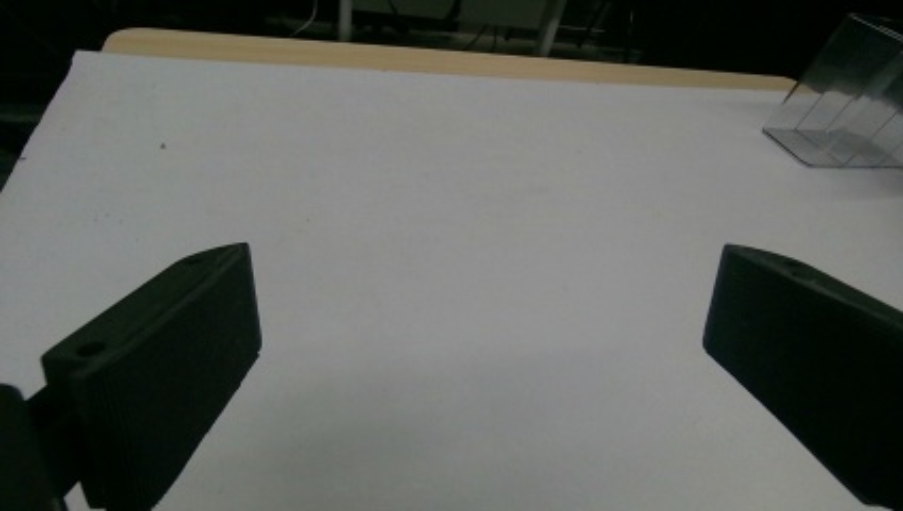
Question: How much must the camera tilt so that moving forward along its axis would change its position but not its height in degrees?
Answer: 44 degrees

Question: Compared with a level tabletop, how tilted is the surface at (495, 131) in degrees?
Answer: 0 degrees

